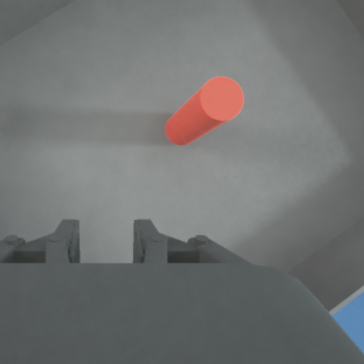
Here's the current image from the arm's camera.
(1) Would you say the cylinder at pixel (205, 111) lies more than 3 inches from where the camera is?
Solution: Yes
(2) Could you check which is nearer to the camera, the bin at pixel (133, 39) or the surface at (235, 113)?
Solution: The surface at (235, 113)
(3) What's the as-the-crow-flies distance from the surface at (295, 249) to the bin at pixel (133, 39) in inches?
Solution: About 7.1 inches
